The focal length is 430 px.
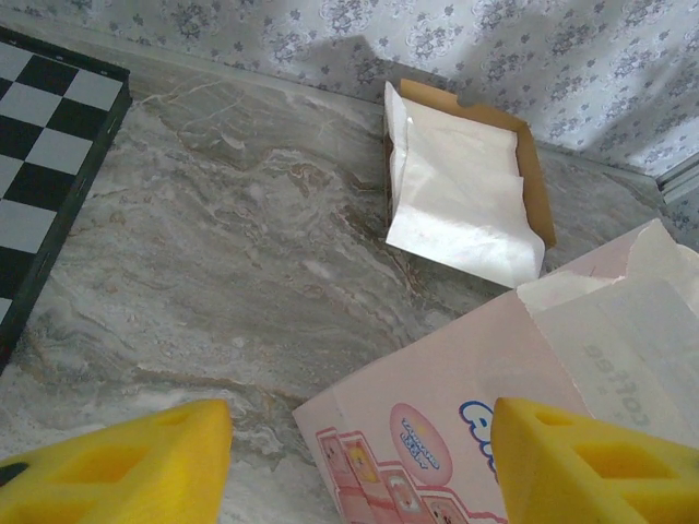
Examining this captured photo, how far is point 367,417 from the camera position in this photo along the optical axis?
26.6cm

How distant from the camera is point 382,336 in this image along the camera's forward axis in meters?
0.46

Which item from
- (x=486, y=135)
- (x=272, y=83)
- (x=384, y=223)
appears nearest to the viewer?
(x=384, y=223)

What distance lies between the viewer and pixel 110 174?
426 millimetres

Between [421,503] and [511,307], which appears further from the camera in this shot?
[421,503]

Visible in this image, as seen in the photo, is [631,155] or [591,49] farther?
[631,155]

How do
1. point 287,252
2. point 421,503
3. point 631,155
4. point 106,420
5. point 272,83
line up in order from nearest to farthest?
point 421,503 → point 106,420 → point 287,252 → point 272,83 → point 631,155

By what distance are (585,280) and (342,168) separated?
1.321 feet

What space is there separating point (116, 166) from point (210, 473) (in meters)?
0.43

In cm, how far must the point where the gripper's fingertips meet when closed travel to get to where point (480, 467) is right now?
12.8

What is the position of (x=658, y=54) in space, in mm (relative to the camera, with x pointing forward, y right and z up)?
(589, 421, 290)

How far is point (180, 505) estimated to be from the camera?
0.227ft

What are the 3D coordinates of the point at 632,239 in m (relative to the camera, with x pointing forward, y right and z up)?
(0.191, 0.125, 0.010)

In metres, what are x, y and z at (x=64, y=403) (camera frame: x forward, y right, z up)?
(0.333, -0.228, -0.111)

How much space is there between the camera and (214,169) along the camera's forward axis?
18.56 inches

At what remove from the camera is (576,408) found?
0.14 metres

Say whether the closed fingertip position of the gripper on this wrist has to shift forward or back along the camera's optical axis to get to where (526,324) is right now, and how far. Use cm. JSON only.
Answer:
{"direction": "forward", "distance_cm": 5.4}

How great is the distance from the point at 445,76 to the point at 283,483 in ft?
1.79

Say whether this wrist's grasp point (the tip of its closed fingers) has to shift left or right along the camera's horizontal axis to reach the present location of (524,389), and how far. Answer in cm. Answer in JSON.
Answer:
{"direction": "right", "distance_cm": 6.2}

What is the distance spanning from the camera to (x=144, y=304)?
1.266ft

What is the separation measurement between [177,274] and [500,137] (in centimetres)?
48.8

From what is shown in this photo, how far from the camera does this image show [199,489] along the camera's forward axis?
0.08 metres

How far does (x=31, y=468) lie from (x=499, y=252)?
19.16 inches

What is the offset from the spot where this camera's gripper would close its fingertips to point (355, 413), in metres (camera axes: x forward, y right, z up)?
(0.184, -0.001, -0.062)

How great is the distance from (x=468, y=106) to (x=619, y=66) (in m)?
0.22

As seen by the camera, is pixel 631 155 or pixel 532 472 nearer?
pixel 532 472

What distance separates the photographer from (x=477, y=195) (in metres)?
0.56
